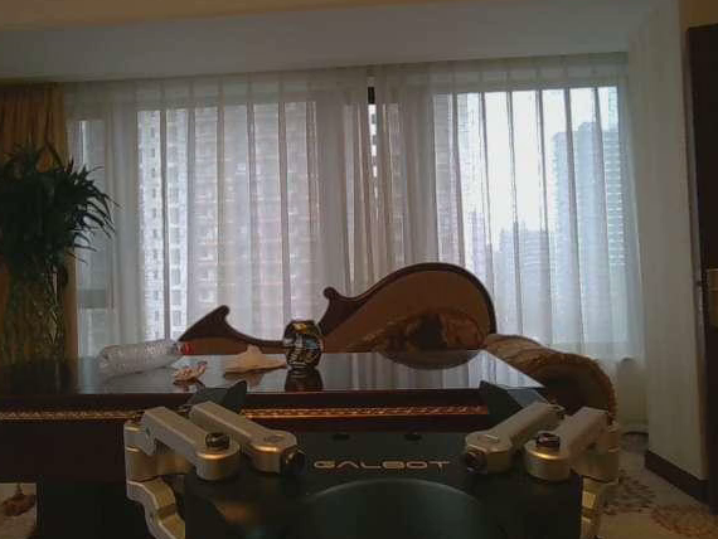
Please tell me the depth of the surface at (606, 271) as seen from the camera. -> Roughly 304 cm.
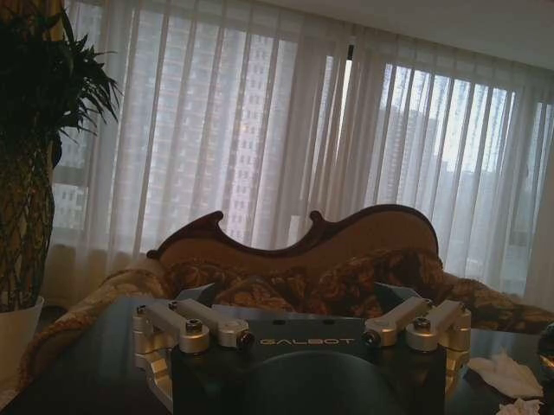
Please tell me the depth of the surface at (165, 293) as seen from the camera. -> Roughly 148 cm.
